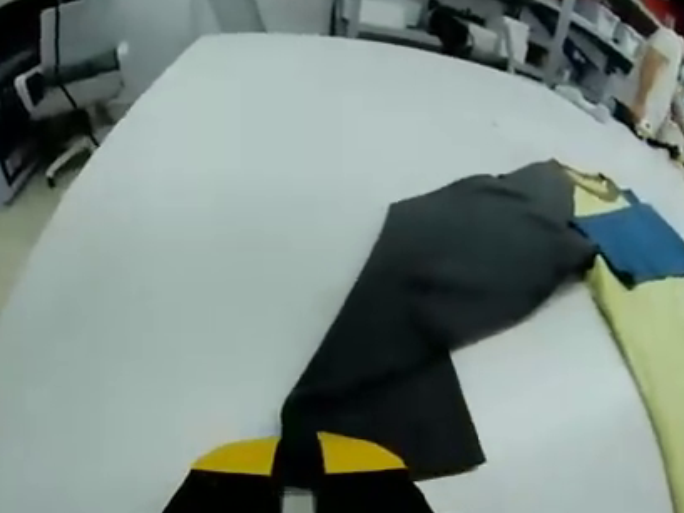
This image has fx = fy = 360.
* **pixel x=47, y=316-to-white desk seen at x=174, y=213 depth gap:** 74 millimeters.
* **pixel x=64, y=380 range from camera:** 120 millimeters.
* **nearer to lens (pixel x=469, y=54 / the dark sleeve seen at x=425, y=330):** The dark sleeve seen at x=425, y=330.
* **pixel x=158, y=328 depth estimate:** 151 millimeters.
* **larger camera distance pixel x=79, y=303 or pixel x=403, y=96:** Pixel x=403, y=96.
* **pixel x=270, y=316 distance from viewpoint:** 169 millimeters.
